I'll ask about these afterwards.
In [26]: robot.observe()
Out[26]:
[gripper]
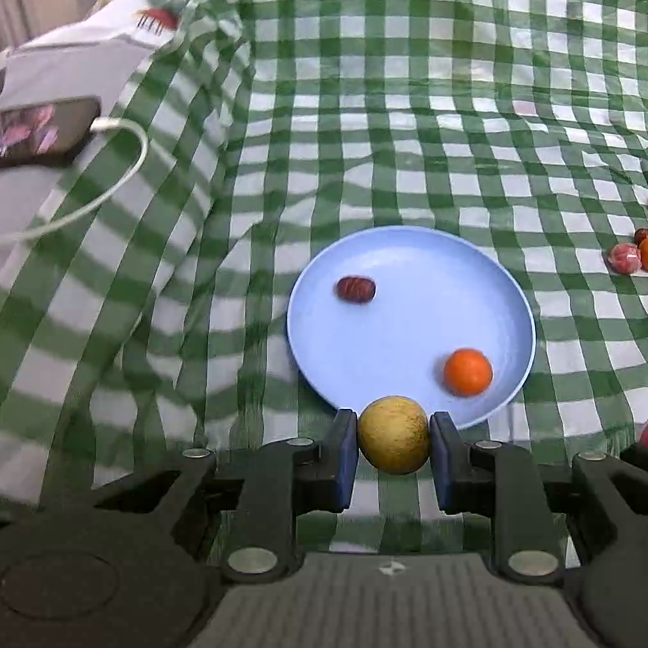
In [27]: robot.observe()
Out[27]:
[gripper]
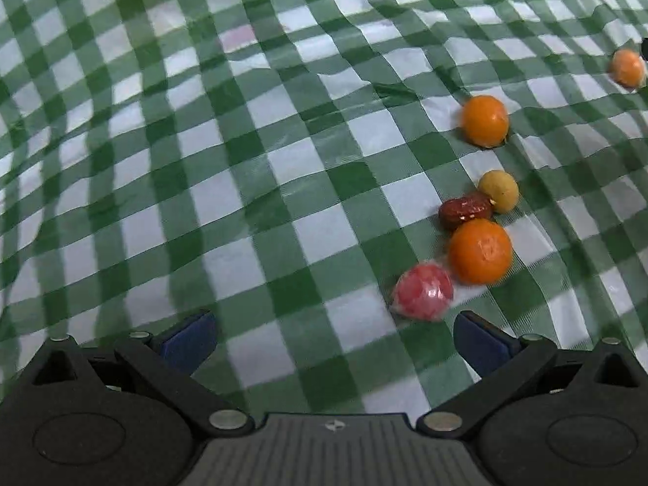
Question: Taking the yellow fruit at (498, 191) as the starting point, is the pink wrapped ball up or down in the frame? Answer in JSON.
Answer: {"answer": "down"}

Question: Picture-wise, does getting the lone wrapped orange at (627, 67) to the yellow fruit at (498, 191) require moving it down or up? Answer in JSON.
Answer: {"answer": "down"}

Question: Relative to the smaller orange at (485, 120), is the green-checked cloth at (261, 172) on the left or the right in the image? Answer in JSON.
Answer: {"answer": "left"}

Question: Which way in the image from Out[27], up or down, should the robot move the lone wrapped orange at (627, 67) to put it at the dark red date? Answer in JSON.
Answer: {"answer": "down"}

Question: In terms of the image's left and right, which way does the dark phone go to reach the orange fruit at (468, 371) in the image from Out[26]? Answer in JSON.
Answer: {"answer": "right"}

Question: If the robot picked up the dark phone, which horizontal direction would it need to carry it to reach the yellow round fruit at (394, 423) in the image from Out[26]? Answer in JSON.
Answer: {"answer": "right"}

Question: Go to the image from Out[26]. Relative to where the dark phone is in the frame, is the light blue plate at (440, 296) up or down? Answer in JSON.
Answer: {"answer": "down"}

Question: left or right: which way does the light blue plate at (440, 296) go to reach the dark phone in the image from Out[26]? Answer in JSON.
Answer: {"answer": "left"}

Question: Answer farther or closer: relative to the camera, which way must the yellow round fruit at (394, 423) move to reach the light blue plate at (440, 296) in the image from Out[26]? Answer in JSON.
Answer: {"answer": "farther"}

